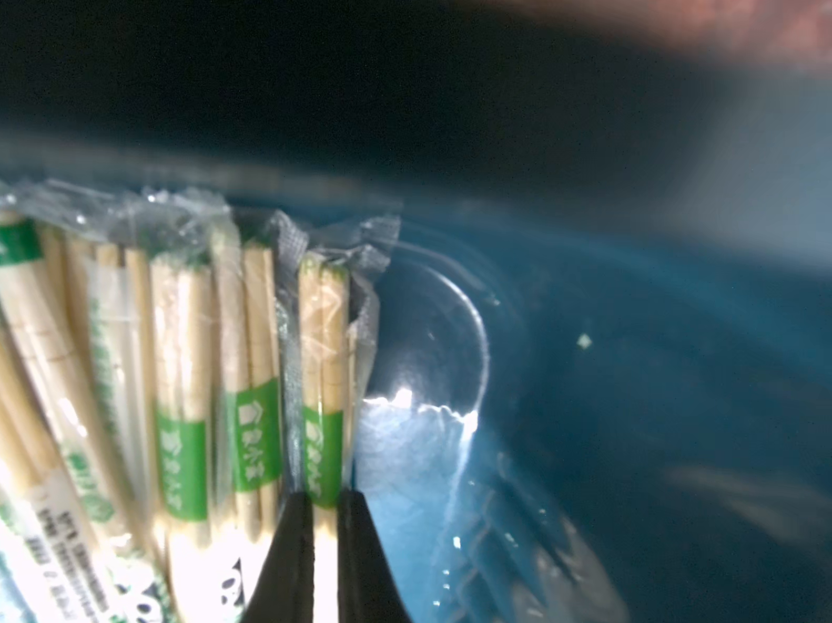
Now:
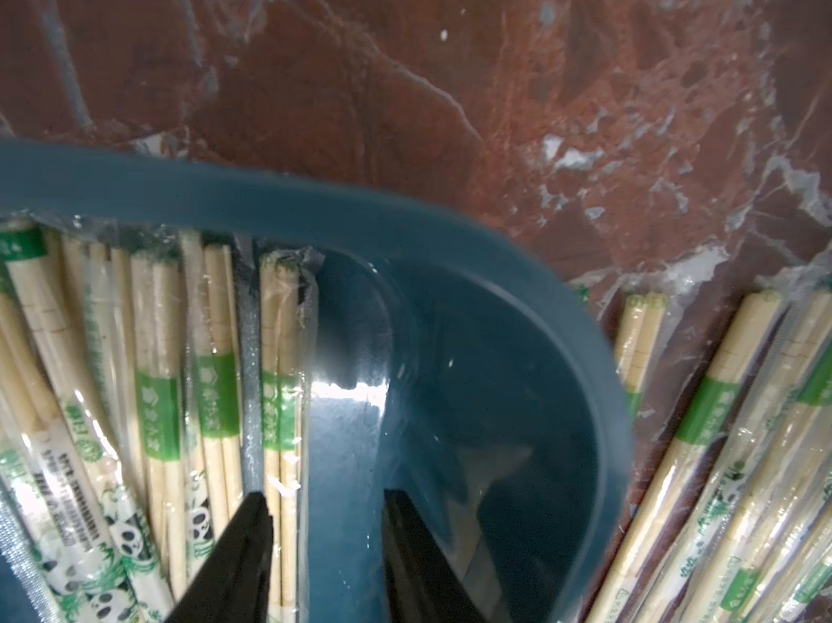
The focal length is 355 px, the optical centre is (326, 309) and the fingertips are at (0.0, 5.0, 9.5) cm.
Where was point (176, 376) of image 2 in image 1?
[206, 418]
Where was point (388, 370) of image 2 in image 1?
[478, 402]
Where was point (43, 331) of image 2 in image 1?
[37, 359]
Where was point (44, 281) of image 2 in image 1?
[38, 293]
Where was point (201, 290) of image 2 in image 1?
[237, 305]
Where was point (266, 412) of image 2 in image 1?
[310, 457]
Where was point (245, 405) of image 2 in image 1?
[286, 445]
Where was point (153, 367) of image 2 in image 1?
[176, 406]
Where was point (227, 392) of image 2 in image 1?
[269, 430]
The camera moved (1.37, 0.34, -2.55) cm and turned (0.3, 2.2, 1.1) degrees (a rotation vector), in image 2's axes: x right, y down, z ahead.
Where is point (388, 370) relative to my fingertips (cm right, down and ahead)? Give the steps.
In image 1: (478, 402)
Lens distortion: small
Without the rotation = (478, 402) rotated by (-0.3, -2.2, -1.1) degrees = (464, 400)
Disparity in x = 464 - 388 = 76 px
Pixels from centre = 464 - 326 = 138 px
Depth = (focal length · move right - pixels from centre · move ahead) / disparity = (355 · 1.37 - 138 · (-2.55)) / 76 = (486.35 - (-351.9)) / 76 = 838.25 / 76 = 11.0 cm
Right of the camera = (x - centre x) · depth / focal length = (388 - 326) · 11.0 / 355 = 1.9 cm
Down from the camera = (y - centre y) · depth / focal length = (370 - 309) · 11.0 / 355 = 1.9 cm
Offset = (right, down, depth) - fingertips = (1.9, 1.9, 11.0) - (0.0, 5.0, 9.5) = (1.9, -3.1, 1.5) cm
If I closed now, would that point be between the fingertips? no
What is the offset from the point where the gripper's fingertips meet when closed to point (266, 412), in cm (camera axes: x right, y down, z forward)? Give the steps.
In image 1: (310, 457)
Lens distortion: small
Without the rotation = (310, 457) rotated by (-0.3, -2.2, -1.1) degrees = (299, 460)
Disparity in y = 460 - 412 = 48 px
Pixels from centre = 460 - 309 = 151 px
Depth = (focal length · move down - pixels from centre · move ahead) / disparity = (355 · 0.34 - 151 · (-2.55)) / 48 = (120.7 - (-385.05)) / 48 = 505.75 / 48 = 10.5 cm
Right of the camera ≈ -1.8 cm
Down from the camera ≈ 2.8 cm
Offset = (right, down, depth) - fingertips = (-1.8, 2.8, 10.5) - (0.0, 5.0, 9.5) = (-1.8, -2.2, 1.0) cm
If I closed now, would that point be between the fingertips? no
